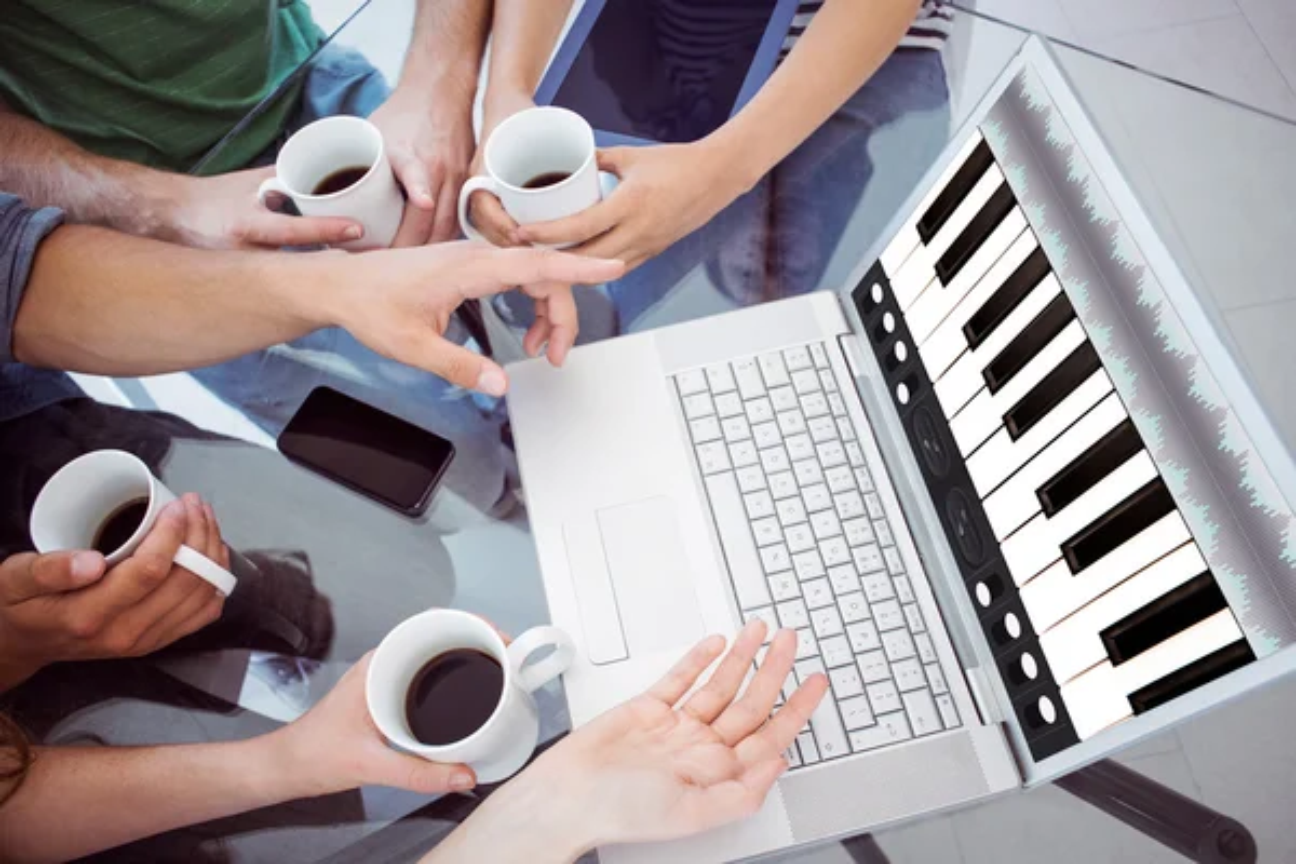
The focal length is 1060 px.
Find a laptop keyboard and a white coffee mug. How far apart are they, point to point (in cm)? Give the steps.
Laptop keyboard: pixel (817, 547), depth ~ 64.1 cm
White coffee mug: pixel (100, 500), depth ~ 64.4 cm
Offset in the image plane ~ 43.6 cm
Depth offset = 64.4 - 64.1 = 0.3 cm
Distance = sqrt(offset in the image plane**2 + depth offset**2) = sqrt(43.6**2 + 0.3**2) = 43.6 cm
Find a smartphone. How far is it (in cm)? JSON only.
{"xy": [366, 450], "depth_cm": 70.1}
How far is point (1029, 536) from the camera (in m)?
0.553
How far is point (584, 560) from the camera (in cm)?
64.8
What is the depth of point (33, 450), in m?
0.749
